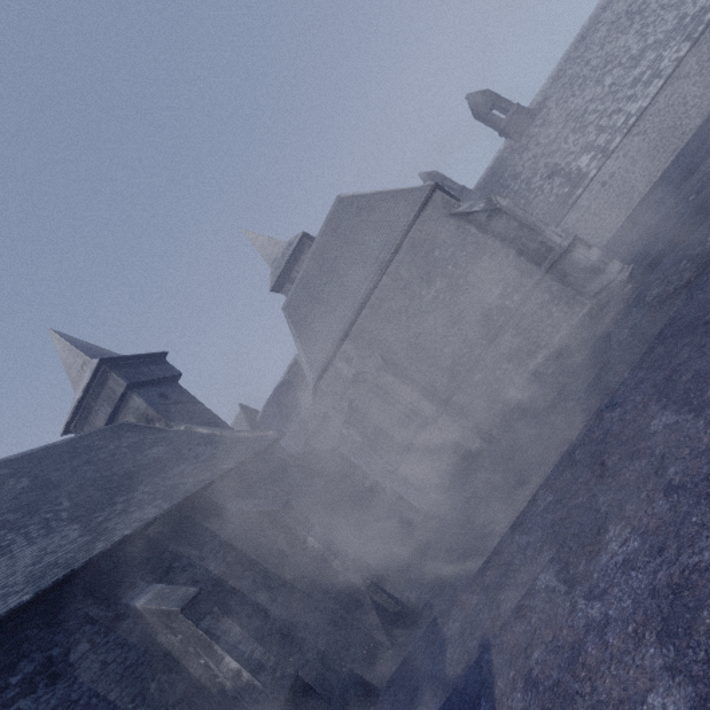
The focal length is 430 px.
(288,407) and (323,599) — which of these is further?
(288,407)

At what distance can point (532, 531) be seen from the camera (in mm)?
8942

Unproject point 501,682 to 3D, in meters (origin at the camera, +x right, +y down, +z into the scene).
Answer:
(2.22, 4.97, 6.42)

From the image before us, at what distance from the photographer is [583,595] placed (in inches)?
243

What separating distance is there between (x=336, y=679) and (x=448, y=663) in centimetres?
320

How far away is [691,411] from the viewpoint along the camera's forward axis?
22.7ft

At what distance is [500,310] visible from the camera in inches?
667

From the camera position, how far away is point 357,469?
1682 cm

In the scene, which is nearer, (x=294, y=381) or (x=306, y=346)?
(x=306, y=346)

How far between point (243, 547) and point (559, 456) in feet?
28.3

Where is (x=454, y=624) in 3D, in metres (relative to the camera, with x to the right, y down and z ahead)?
(2.15, 5.84, 9.15)

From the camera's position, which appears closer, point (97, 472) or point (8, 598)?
point (8, 598)

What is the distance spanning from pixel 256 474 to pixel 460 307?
1015 cm

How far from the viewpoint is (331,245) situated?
837 inches

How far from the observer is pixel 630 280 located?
1534cm

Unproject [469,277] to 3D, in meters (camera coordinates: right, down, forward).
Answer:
(4.44, -2.99, 17.06)

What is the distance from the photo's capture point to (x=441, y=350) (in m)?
18.1

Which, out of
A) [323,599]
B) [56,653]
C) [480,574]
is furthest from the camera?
[323,599]

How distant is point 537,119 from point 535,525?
30122 mm

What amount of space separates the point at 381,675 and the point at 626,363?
32.4 ft

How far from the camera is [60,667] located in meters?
7.01

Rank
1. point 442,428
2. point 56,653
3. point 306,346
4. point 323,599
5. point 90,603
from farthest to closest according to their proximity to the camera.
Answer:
point 306,346 > point 442,428 > point 323,599 > point 90,603 > point 56,653

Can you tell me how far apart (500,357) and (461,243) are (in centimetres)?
469
